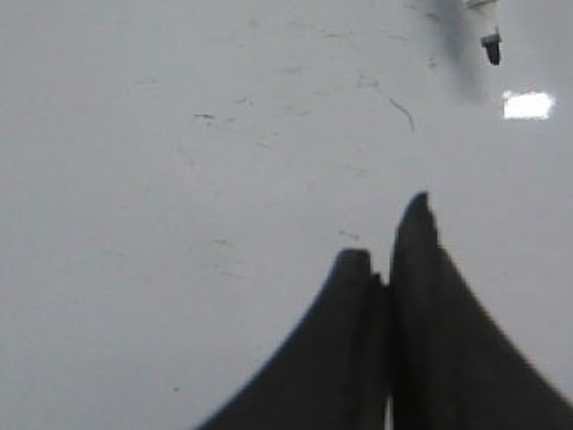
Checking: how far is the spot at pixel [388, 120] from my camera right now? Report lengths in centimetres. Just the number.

31.2

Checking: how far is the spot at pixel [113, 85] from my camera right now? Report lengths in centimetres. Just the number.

32.8

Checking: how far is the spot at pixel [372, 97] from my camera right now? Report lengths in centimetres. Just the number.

31.3

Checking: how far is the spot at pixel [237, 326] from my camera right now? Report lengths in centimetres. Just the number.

32.7

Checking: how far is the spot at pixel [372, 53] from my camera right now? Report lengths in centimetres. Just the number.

31.1

